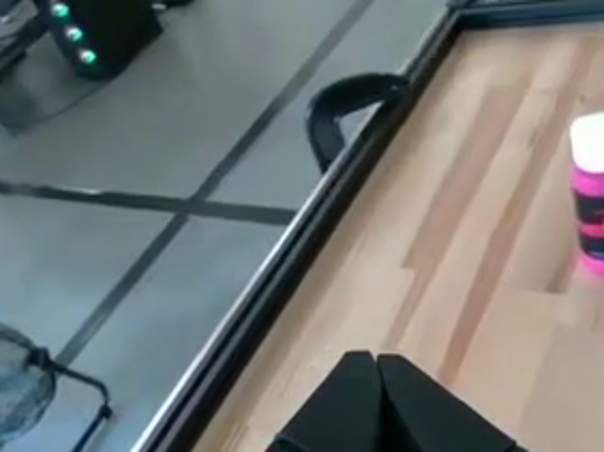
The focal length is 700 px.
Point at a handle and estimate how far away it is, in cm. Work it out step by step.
Pixel: (360, 91)
Edge pixels: (311, 142), (381, 73)
Span in pixels = sqrt((381 - 311)^2 + (142 - 73)^2) = 98 px
Physical span: about 8.6 cm
Distance = focal length * physical span / span in pixels = 700 * 8.6 / 98 = 61.4 cm
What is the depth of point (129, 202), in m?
2.388
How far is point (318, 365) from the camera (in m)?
0.445
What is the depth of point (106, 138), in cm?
283.1
